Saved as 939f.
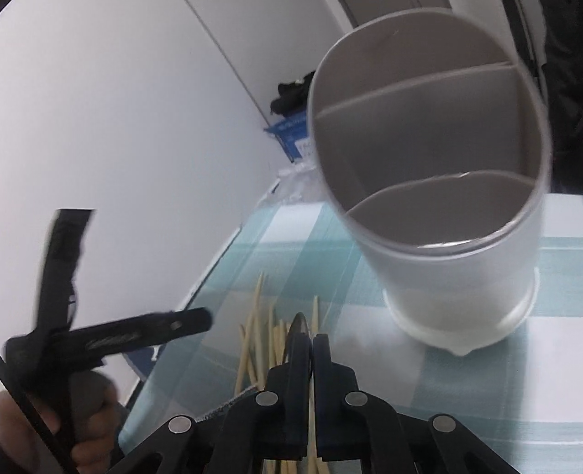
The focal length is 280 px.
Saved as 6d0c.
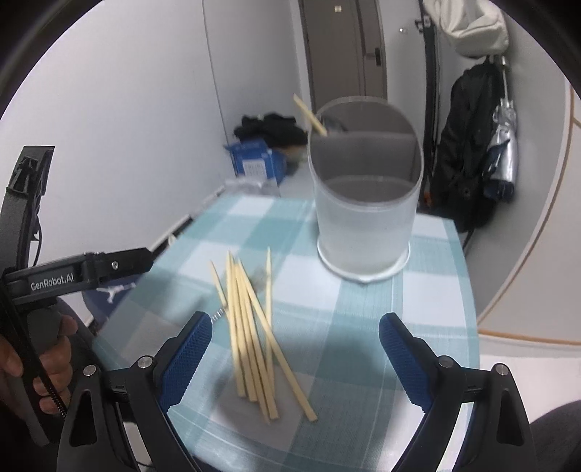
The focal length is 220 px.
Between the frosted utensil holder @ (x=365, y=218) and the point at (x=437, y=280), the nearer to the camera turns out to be the frosted utensil holder @ (x=365, y=218).
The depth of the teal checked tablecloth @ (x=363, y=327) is 196 millimetres.
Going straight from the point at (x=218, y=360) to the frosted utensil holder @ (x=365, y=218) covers 185 millimetres.
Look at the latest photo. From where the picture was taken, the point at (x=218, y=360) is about 184 millimetres away.
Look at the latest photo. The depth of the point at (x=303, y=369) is 173 millimetres.
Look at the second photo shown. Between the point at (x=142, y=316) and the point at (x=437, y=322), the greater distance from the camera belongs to the point at (x=142, y=316).
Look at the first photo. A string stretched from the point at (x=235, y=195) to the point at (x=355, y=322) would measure 1071 millimetres.
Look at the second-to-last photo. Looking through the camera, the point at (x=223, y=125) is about 1146 millimetres away.
